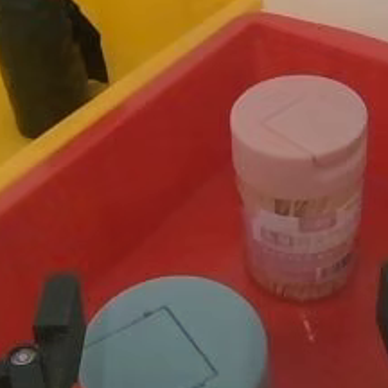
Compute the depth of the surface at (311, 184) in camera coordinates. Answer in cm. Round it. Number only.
24
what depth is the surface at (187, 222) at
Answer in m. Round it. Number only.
0.33
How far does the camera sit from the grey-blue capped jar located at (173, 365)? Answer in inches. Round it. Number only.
7
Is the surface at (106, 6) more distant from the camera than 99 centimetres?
No
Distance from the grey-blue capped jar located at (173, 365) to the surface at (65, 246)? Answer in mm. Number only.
112
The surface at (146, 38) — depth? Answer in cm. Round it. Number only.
41
